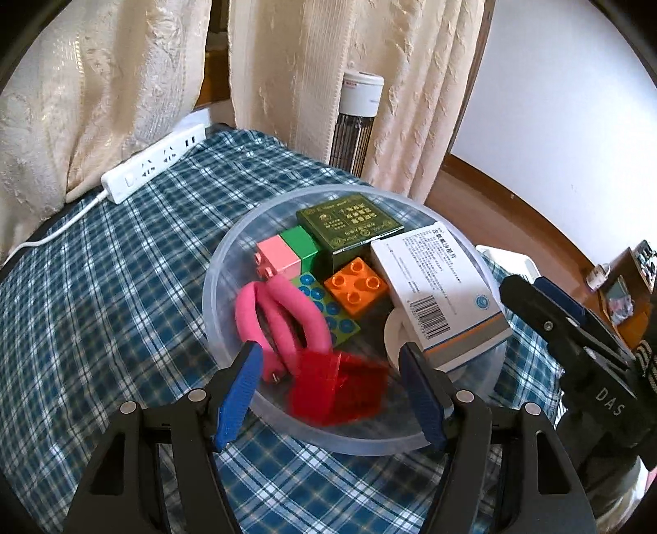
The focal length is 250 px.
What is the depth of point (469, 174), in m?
2.00
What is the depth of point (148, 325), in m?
0.16
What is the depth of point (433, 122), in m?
0.98
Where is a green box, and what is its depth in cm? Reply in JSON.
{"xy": [349, 222], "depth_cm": 19.3}
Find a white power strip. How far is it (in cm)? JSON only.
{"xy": [152, 164], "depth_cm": 26.5}
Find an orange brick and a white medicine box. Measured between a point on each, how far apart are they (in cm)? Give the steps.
Orange brick: pixel (356, 288), depth: about 16.6 cm
White medicine box: pixel (439, 288), depth: about 15.0 cm
Gap across the image: about 5.2 cm
Depth gap = 16.6 - 15.0 = 1.6 cm
Distance = sqrt(gap across the image^2 + depth gap^2) = sqrt(5.2^2 + 1.6^2) = 5.4 cm
